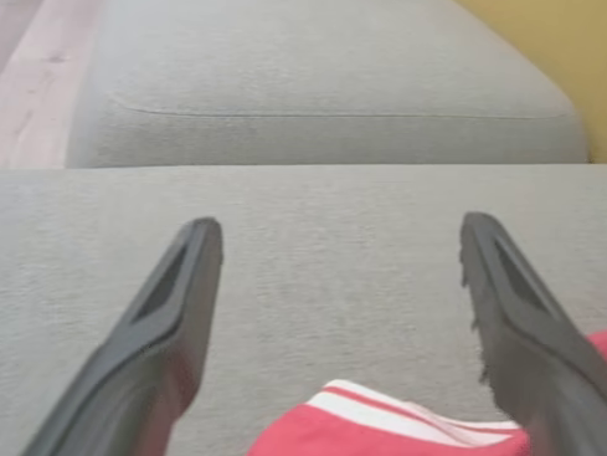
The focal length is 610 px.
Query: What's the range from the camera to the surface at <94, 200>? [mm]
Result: around 372 millimetres
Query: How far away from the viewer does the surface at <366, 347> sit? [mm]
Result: around 279 millimetres
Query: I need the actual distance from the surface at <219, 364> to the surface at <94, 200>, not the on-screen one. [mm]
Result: around 158 millimetres
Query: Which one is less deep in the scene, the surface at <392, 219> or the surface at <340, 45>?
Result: the surface at <392, 219>
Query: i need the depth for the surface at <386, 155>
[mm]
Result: around 611 millimetres
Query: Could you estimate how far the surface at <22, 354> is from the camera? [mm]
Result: around 266 millimetres
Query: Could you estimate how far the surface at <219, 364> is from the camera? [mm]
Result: around 266 millimetres
